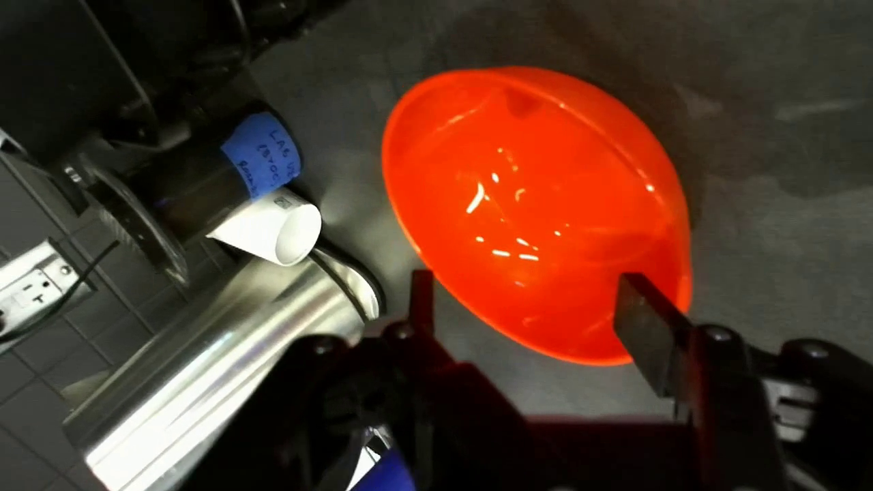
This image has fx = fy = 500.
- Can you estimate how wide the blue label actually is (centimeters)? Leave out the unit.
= 4.7
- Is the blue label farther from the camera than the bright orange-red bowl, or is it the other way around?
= blue label
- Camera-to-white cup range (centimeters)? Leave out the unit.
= 39.4
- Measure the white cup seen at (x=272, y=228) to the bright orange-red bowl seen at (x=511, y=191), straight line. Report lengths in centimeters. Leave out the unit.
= 22.4
